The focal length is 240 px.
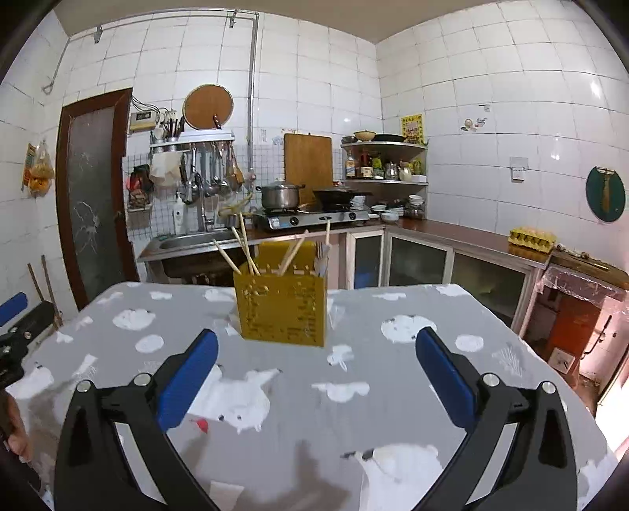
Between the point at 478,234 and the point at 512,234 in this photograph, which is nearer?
the point at 512,234

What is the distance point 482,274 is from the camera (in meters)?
1.095

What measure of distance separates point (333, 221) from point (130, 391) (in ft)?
4.938

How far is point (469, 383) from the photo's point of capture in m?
0.061

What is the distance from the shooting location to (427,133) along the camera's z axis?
5.716 feet

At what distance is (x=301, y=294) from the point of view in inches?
15.09

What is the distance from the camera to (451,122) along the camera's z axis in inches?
59.56

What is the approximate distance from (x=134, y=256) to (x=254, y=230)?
93.9cm

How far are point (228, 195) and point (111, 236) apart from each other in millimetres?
957

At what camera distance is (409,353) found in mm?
365

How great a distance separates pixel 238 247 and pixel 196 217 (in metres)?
0.625

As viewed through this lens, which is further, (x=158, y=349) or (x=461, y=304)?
(x=461, y=304)

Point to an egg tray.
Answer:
[530,238]

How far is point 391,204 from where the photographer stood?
7.017 ft

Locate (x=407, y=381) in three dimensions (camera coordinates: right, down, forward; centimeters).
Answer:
(13.6, 18.1, 30.5)

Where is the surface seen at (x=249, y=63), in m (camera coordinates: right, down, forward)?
(-0.519, -1.540, 1.405)

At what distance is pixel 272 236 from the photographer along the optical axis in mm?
1295

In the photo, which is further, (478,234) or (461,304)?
(478,234)
